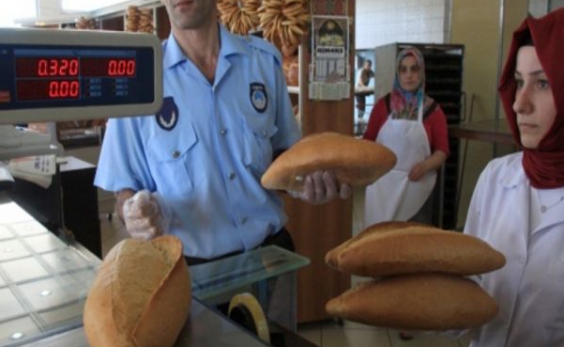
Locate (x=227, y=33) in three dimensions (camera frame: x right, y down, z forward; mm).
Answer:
(-184, -473, 1791)

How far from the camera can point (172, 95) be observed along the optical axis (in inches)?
65.8

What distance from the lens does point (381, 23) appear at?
21.2 feet

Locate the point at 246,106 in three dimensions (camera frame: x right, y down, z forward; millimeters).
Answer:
(-116, -217, 1722)

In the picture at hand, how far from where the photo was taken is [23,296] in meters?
1.12

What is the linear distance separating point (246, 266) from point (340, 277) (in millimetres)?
2298

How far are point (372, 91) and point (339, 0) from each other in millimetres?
3066

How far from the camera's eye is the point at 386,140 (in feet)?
11.9

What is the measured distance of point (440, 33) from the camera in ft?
18.8

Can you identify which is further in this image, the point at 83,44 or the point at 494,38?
the point at 494,38

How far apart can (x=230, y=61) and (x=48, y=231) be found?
80cm

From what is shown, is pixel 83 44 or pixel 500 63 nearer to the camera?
pixel 83 44

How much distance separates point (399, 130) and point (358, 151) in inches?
98.1

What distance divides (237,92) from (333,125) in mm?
1501

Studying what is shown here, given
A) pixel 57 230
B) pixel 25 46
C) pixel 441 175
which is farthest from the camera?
pixel 441 175

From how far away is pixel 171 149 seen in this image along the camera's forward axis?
162cm

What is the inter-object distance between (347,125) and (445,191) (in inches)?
81.9

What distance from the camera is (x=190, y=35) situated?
66.9 inches

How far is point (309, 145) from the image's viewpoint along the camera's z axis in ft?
4.05

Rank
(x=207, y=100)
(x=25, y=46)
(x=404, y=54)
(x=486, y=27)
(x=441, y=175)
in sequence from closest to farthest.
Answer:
1. (x=25, y=46)
2. (x=207, y=100)
3. (x=404, y=54)
4. (x=441, y=175)
5. (x=486, y=27)

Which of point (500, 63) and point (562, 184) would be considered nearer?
point (562, 184)

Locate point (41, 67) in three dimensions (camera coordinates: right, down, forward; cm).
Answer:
(-27, -12, 59)

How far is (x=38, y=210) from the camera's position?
2656mm
